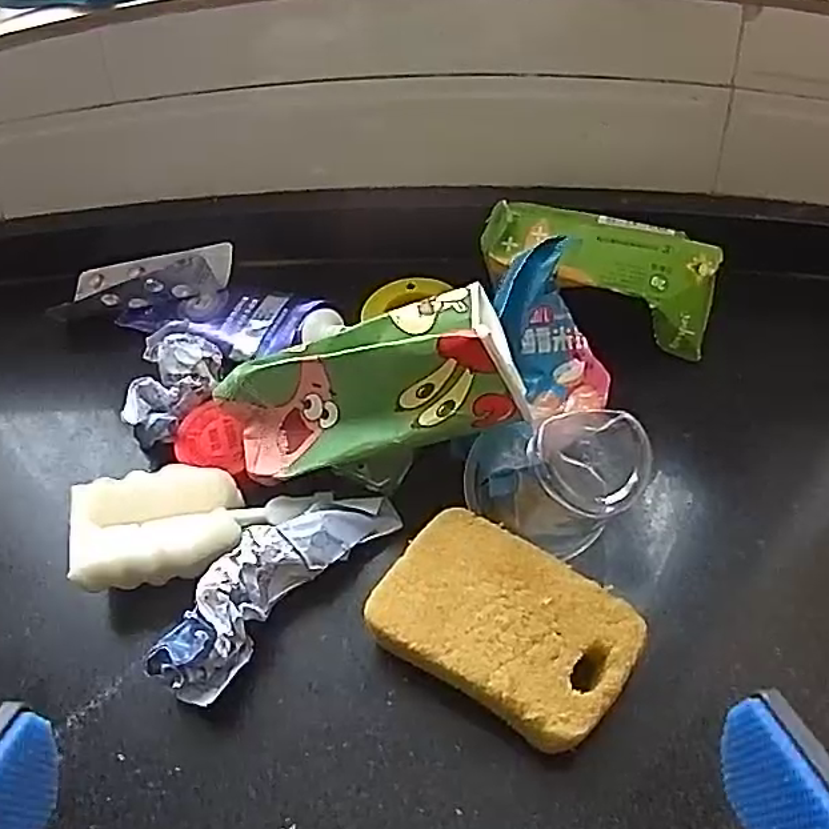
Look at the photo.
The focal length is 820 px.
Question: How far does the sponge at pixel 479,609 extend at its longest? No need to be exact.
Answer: 0.10 meters

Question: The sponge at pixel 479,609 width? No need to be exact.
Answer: 0.06 meters

